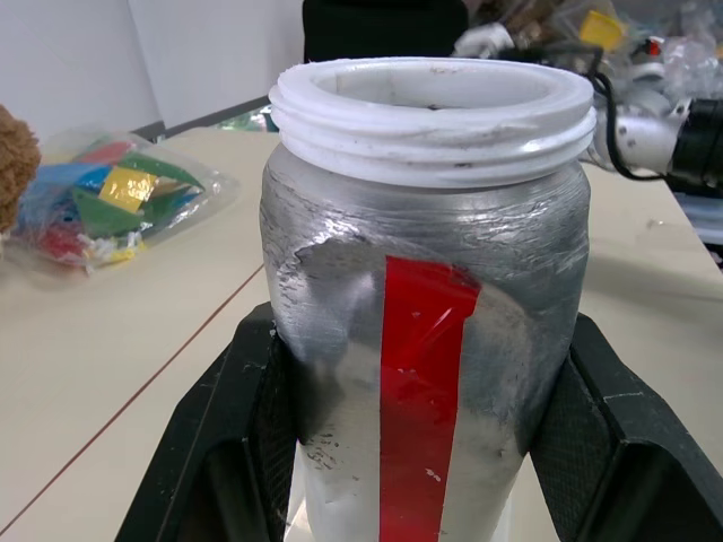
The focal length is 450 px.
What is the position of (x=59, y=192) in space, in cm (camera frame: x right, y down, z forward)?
(-25.0, -6.6, 36.9)

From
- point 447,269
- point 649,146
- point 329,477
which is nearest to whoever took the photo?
point 447,269

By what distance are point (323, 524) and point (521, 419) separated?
48 mm

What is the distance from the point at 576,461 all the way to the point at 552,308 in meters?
0.024

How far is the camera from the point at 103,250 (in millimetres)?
359

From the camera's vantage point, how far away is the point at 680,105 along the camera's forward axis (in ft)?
0.991

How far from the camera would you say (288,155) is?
0.200 ft

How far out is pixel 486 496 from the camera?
0.077 metres

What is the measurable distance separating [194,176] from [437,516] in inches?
16.68

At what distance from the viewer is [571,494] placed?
2.60 inches

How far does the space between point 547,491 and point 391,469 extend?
0.088ft

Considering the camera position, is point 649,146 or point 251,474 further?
point 649,146

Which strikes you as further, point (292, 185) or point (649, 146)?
point (649, 146)

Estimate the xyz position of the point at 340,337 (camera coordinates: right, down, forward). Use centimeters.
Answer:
(-0.3, 0.9, 6.3)

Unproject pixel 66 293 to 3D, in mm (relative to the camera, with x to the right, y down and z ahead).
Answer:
(-237, 18, 358)

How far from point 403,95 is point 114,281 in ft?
1.192

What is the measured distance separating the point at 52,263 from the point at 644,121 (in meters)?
0.485

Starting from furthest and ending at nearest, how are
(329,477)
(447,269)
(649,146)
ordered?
(649,146) → (329,477) → (447,269)

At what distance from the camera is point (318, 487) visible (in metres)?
0.084

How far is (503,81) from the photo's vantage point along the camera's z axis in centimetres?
7.5

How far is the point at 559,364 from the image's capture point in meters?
0.068

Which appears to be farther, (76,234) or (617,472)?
(76,234)

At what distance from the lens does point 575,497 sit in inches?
2.55
